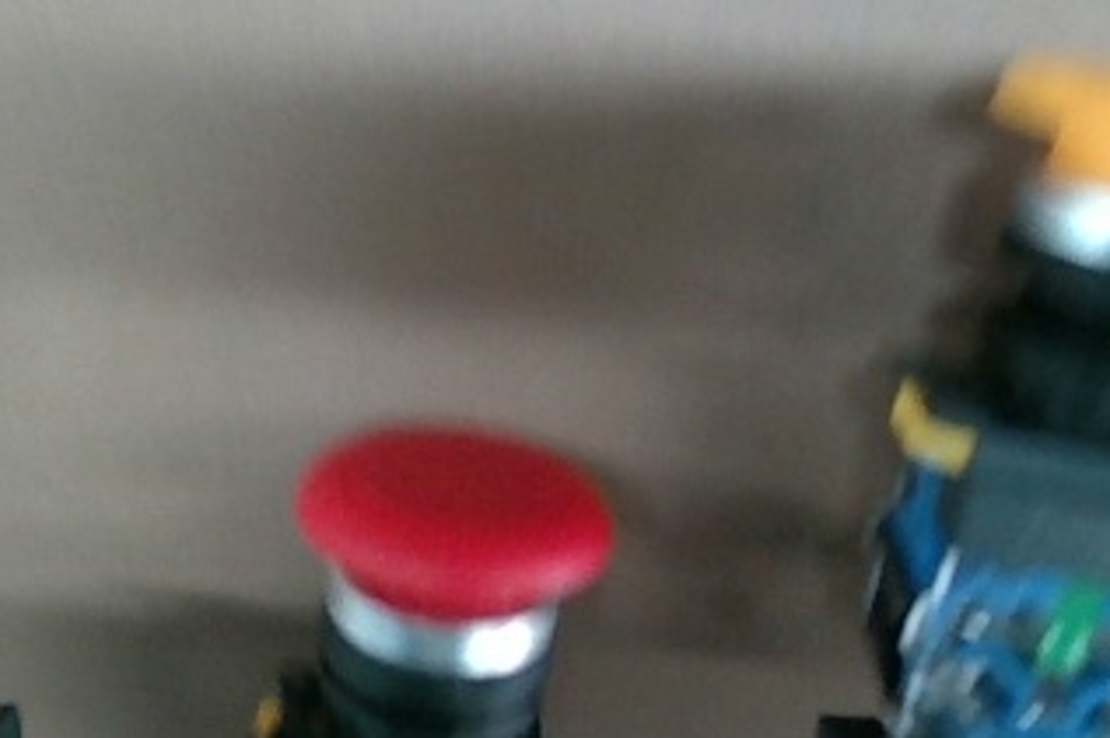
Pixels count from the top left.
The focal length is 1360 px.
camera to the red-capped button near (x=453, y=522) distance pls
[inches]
6 inches
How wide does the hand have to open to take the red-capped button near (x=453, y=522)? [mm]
38 millimetres
